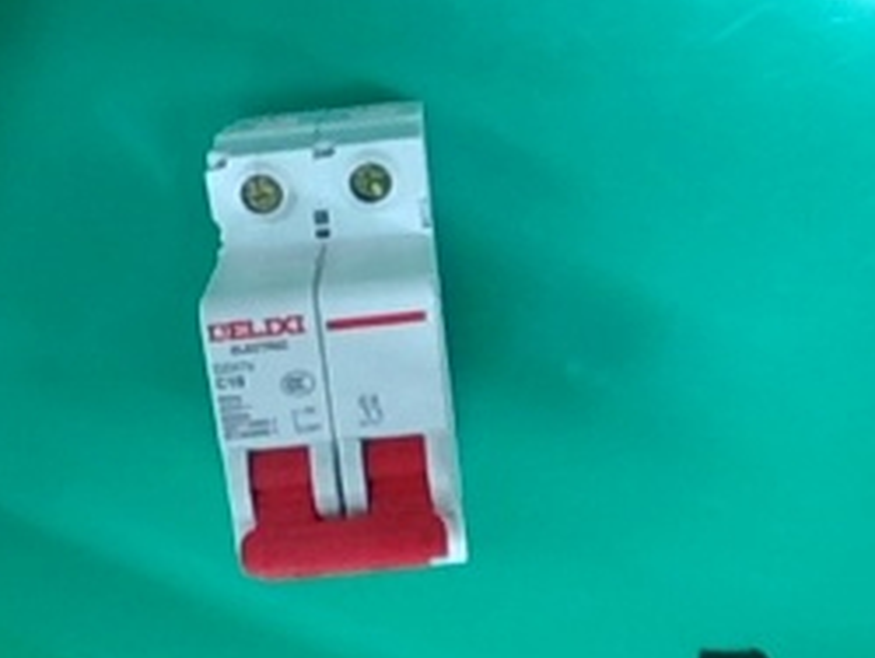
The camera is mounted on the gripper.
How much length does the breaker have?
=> I'd guess 7.5 centimeters.
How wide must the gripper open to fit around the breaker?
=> roughly 3.5 centimeters
